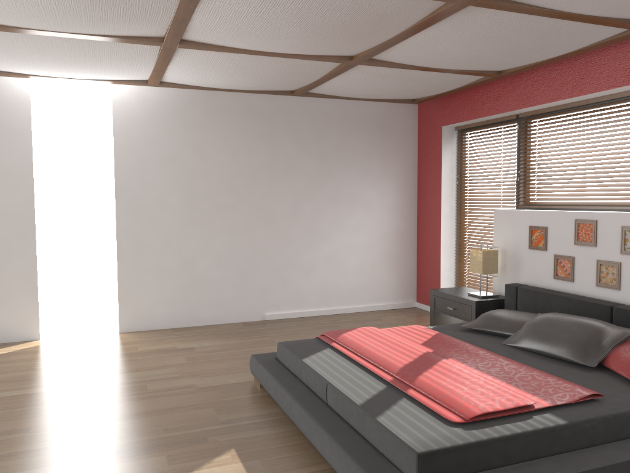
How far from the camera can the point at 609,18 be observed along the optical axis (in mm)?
3244

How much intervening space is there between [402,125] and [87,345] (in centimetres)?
410

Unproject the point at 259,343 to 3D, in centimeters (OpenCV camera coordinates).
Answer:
(-51, 97, 497)

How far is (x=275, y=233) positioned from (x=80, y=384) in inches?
103

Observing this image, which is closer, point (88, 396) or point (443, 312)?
point (88, 396)

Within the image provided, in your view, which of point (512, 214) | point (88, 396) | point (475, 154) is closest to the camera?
point (88, 396)

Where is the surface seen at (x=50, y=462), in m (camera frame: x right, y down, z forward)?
(-1.32, 1.13, 2.73)

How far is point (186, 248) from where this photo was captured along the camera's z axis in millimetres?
5583

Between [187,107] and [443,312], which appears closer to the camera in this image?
[443,312]

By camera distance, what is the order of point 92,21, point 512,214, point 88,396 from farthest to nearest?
point 512,214 > point 88,396 > point 92,21

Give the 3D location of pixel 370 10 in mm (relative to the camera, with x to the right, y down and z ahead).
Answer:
(309, -1255, 3029)

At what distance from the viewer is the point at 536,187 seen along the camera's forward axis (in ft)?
16.6

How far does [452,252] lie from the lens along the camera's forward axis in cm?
616

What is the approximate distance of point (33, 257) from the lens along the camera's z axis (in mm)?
5080

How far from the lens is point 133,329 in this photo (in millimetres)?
5443

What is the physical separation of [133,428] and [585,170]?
3.87 meters

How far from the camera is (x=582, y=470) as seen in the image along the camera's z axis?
2.24 m

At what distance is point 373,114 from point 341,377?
154 inches

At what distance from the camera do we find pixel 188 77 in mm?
4672

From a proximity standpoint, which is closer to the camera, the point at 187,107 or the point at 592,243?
the point at 592,243

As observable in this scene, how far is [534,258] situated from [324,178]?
7.97 ft

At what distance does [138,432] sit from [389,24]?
9.16 feet

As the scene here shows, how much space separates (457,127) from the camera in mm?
6016
